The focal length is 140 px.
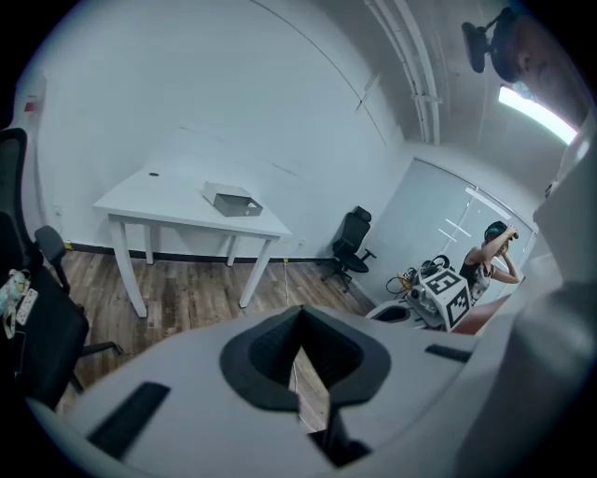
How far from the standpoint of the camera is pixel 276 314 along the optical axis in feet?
0.305

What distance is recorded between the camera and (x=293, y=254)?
188.2cm

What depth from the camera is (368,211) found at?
7.336 feet

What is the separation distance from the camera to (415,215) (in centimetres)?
167.6

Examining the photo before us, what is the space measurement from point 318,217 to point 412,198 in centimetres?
148.2

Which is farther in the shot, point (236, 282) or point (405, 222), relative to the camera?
point (405, 222)

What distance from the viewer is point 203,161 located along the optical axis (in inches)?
30.30

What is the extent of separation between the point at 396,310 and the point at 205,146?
118.9cm

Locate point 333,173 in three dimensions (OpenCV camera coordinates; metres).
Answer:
(0.380, -0.700, 1.426)

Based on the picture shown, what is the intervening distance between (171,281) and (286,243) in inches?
48.24

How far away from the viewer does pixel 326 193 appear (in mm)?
1557

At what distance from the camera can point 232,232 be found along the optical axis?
1.980 feet

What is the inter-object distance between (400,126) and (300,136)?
180.8cm

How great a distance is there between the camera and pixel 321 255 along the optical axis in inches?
90.26

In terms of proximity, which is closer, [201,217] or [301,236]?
[201,217]

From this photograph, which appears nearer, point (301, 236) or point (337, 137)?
point (337, 137)

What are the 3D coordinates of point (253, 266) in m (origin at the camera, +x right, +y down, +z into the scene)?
(-0.499, 0.321, 1.499)

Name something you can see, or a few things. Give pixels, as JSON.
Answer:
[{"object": "grey box", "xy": [232, 203]}, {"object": "white tabletop", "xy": [158, 206]}]
